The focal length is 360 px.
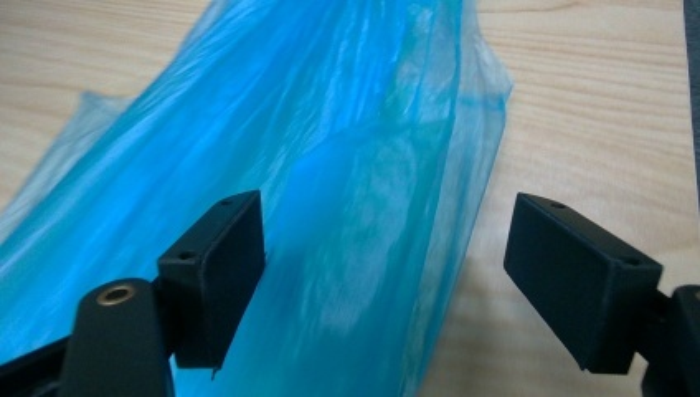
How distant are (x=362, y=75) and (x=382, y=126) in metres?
0.03

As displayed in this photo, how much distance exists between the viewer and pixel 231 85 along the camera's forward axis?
15.8cm

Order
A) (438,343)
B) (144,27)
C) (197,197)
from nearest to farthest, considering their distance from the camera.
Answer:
(438,343)
(197,197)
(144,27)

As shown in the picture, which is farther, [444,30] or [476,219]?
[444,30]

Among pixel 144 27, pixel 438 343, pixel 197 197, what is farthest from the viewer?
pixel 144 27

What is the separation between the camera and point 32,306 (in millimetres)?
124

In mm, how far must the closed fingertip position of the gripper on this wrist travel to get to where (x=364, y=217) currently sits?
15

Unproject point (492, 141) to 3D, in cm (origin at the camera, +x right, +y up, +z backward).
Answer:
(5.5, 2.2, -13.7)

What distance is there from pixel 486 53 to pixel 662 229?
0.09 m

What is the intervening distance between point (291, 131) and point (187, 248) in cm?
8.4

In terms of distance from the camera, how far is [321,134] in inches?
5.63

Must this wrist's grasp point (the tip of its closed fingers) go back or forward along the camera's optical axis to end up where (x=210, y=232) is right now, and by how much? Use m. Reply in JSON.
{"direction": "back", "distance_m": 0.037}

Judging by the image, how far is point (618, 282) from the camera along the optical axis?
0.06m

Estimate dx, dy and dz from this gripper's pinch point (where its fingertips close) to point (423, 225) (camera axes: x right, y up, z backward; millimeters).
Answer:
(17, -3, -13)

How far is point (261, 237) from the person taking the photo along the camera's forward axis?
0.10 meters

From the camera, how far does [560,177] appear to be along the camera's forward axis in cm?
12.9

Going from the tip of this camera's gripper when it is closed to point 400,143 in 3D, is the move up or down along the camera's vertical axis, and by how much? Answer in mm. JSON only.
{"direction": "up", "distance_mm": 28}

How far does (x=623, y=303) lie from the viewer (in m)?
0.06

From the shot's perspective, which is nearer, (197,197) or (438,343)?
(438,343)

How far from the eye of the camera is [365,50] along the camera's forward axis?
0.16m

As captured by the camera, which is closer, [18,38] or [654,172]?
[654,172]

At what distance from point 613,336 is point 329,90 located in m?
0.12

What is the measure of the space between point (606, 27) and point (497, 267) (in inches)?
4.74

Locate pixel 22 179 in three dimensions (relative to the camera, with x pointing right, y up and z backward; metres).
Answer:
(-0.135, 0.008, -0.148)

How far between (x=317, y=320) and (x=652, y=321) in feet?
0.28

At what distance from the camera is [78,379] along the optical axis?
0.05 m

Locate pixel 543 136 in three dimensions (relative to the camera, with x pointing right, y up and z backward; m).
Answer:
(0.074, 0.023, -0.136)
